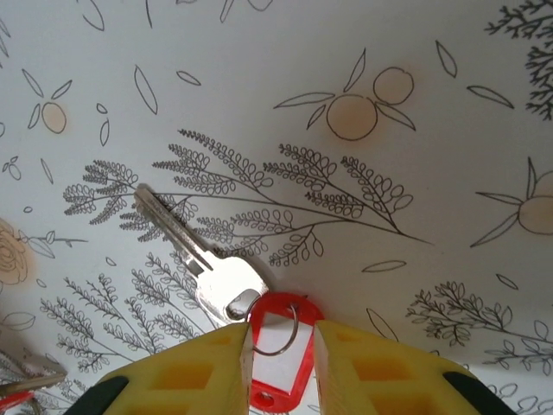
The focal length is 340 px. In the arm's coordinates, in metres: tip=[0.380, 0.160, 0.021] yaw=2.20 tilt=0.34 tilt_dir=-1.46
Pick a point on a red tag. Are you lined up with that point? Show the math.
Red tag: pixel (268, 398)
Going straight down, the gripper lands at: (289, 322)
Error right in the image: about -0.008 m
Error up in the image: about -0.031 m
Image right, in the arm's axes = (cos(yaw), sin(yaw)) = (cos(2.20), sin(2.20)) = (-0.589, 0.808)
Image up, in the arm's axes = (-sin(yaw), cos(yaw)) = (-0.808, -0.589)
Move = error right * image right + error up * image up = -0.008 * (-0.589, 0.808) + (-0.031) * (-0.808, -0.589) = (0.030, 0.012) m
New position = tip + move = (0.380, 0.160) + (0.030, 0.012) = (0.410, 0.172) m
Distance to move = sqrt(0.030^2 + 0.012^2) = 0.032 m
Lined up (within 0.02 m)? 0.032 >= 0.02, so no
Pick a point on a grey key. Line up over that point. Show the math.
Grey key: pixel (225, 278)
Going straight down, the gripper lands at: (289, 322)
Error right in the image: about -0.020 m
Error up in the image: about 0.012 m
Image right, in the arm's axes = (cos(yaw), sin(yaw)) = (cos(2.20), sin(2.20)) = (-0.589, 0.808)
Image up, in the arm's axes = (-sin(yaw), cos(yaw)) = (-0.808, -0.589)
Move = error right * image right + error up * image up = -0.020 * (-0.589, 0.808) + 0.012 * (-0.808, -0.589) = (0.002, -0.023) m
New position = tip + move = (0.380, 0.160) + (0.002, -0.023) = (0.382, 0.137) m
Distance to move = sqrt(0.002^2 + (-0.023)^2) = 0.023 m
Lined up before the move (within 0.02 m)? 0.023 >= 0.02, so no
